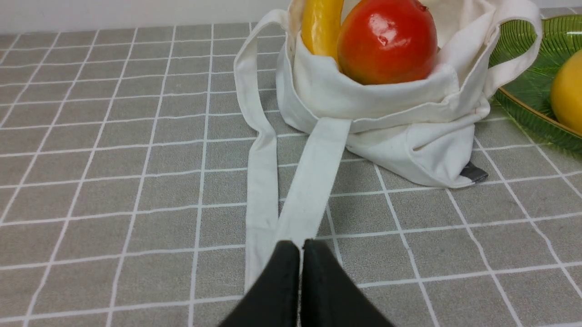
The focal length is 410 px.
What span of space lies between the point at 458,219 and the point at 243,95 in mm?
210

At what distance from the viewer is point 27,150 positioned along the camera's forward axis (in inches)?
14.26

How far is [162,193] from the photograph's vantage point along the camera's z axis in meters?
0.32

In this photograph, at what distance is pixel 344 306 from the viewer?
0.08 m

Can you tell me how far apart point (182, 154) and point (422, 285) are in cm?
22.1

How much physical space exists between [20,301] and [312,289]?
247 mm

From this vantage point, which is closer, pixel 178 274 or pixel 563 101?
pixel 178 274

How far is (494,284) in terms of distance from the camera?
264mm

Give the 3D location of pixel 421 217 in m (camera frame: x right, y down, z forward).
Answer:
(0.095, 0.036, 0.305)

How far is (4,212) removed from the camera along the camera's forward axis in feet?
1.02

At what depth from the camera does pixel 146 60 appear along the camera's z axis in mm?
480

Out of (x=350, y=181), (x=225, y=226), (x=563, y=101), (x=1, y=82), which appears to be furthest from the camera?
(x=1, y=82)

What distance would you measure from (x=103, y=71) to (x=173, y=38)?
10.2 centimetres

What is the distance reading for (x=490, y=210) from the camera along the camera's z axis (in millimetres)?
308

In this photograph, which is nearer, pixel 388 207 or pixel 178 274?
pixel 178 274

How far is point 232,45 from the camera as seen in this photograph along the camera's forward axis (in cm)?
50.9

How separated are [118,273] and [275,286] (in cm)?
21.7

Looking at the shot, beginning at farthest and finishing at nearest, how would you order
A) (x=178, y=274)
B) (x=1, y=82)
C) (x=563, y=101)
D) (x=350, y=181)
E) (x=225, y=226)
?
(x=1, y=82)
(x=563, y=101)
(x=350, y=181)
(x=225, y=226)
(x=178, y=274)

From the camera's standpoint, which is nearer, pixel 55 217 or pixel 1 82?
pixel 55 217

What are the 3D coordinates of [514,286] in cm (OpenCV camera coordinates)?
(14.1, 7.5, 26.3)

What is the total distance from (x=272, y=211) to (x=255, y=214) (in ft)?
0.04

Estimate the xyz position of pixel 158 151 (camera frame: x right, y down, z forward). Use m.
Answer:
(-0.119, -0.015, 0.361)

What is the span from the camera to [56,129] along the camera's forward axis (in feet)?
1.26
